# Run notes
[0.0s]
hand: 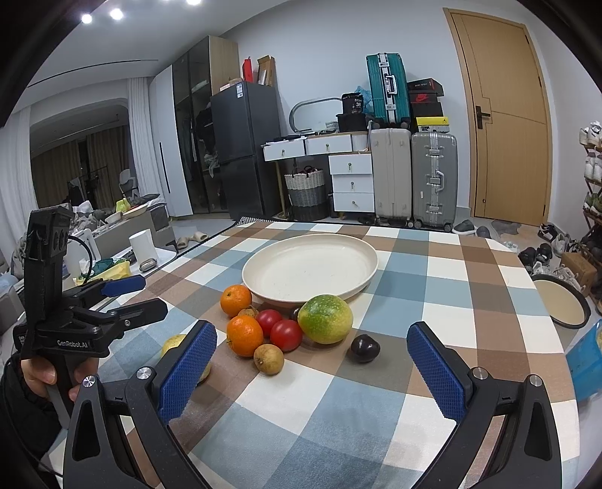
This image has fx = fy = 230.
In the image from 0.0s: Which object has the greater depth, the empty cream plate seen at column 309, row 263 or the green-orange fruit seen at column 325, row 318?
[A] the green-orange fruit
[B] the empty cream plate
[B]

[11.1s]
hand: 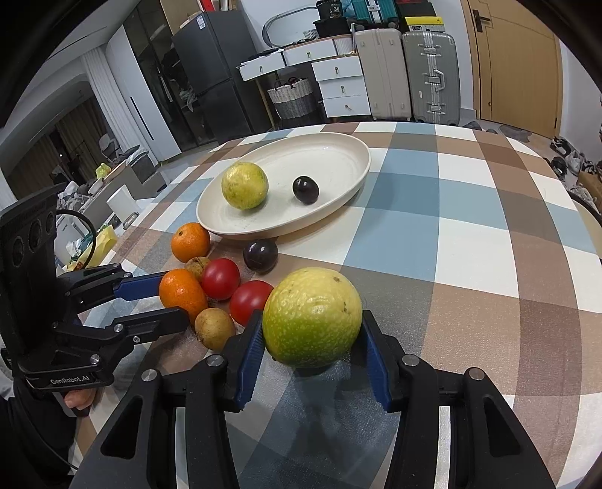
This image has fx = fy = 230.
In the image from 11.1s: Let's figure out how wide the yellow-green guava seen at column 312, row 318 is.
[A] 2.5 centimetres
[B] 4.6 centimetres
[B]

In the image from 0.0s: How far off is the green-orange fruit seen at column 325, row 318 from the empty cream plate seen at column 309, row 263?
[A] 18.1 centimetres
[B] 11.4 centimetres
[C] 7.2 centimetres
[A]

